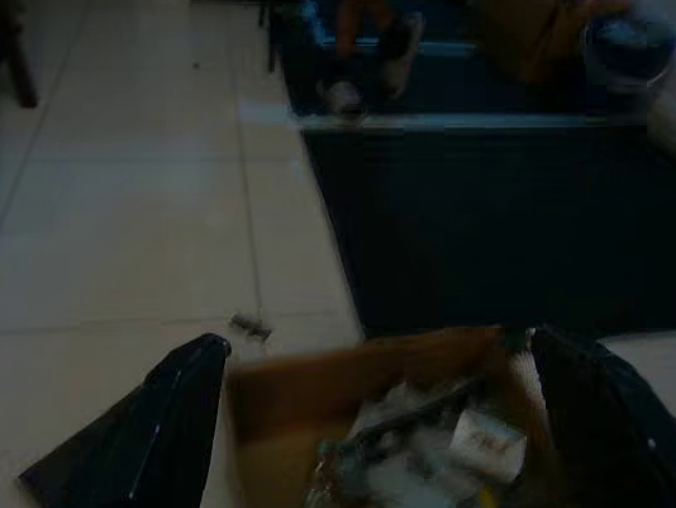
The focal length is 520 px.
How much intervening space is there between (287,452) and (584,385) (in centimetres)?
78.6

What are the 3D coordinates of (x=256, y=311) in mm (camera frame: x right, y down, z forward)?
(-159, 113, 1008)

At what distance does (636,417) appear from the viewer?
0.255 ft

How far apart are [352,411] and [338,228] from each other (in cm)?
47.2

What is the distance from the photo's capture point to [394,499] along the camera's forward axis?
76.8cm

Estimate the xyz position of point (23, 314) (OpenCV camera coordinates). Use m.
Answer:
(-0.573, 0.111, 0.925)

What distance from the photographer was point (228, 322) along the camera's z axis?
3.211 ft

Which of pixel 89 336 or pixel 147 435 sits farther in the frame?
pixel 89 336

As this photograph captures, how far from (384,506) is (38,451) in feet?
1.737

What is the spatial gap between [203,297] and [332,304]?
256mm

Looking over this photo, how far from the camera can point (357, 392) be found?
2.754 feet

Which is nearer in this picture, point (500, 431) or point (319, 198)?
point (500, 431)

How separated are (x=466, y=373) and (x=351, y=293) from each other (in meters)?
0.297

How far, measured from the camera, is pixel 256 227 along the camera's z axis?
117.5cm

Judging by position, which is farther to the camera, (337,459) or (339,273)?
(339,273)

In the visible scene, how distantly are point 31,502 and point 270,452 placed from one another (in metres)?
0.345

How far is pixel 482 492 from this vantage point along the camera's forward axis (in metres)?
0.762

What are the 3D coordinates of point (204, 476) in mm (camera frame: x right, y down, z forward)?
(-28, 47, 108)

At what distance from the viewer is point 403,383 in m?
0.848

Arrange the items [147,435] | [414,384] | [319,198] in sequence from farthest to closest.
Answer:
1. [319,198]
2. [414,384]
3. [147,435]

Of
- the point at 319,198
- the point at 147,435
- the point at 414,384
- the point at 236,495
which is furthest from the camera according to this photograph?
the point at 319,198

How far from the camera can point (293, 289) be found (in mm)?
1061

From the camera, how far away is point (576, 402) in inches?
3.61
